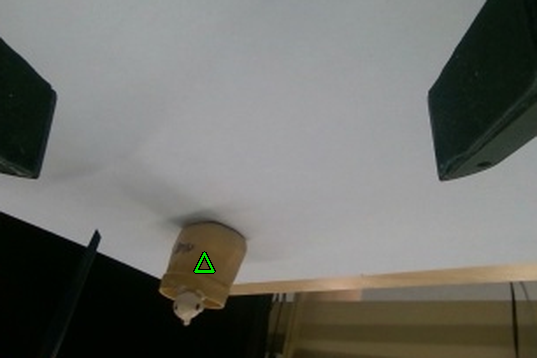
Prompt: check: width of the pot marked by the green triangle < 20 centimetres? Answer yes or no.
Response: yes

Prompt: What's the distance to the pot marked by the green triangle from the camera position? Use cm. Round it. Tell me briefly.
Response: Approximately 40 centimetres.

